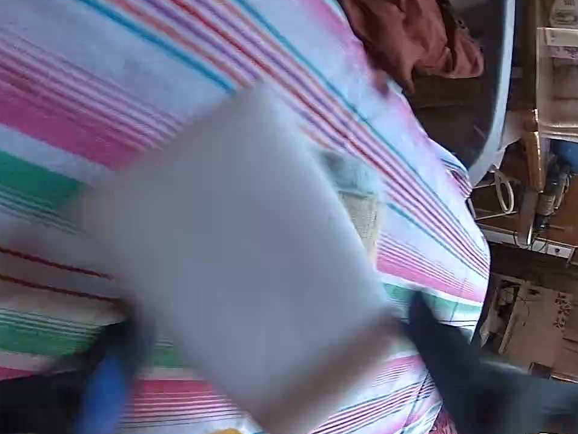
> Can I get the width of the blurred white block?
Approximately 5.8 centimeters
